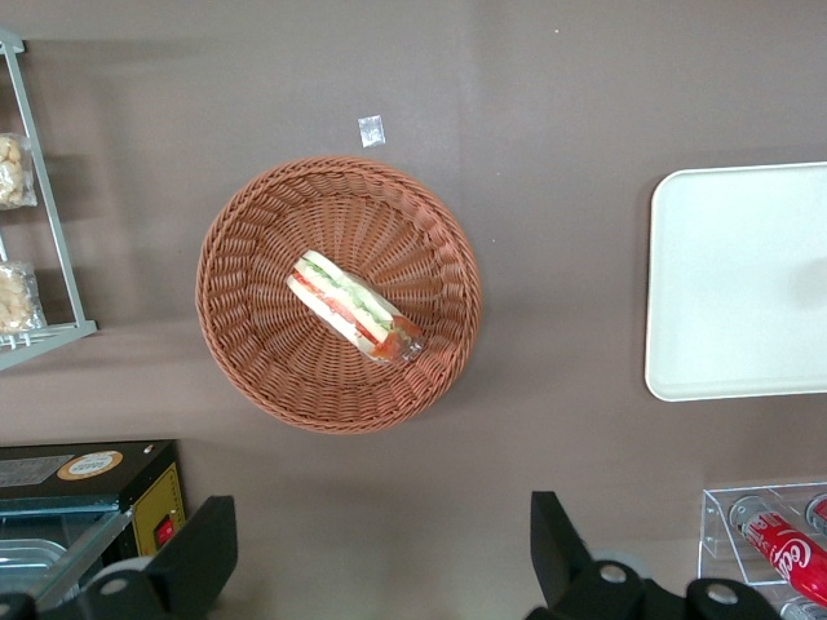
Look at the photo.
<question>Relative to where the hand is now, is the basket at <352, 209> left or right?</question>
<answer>Looks like left.</answer>
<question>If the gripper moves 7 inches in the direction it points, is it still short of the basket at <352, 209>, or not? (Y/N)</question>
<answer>Y</answer>
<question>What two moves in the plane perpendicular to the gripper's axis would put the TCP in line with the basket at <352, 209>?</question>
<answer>It's 2.2 inches left and 4.1 inches up in the gripper's frame.</answer>
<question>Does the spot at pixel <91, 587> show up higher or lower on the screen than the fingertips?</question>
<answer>The spot at pixel <91, 587> is lower in the 2D image.</answer>
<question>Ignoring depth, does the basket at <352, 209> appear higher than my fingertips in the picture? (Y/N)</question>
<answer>Y.</answer>
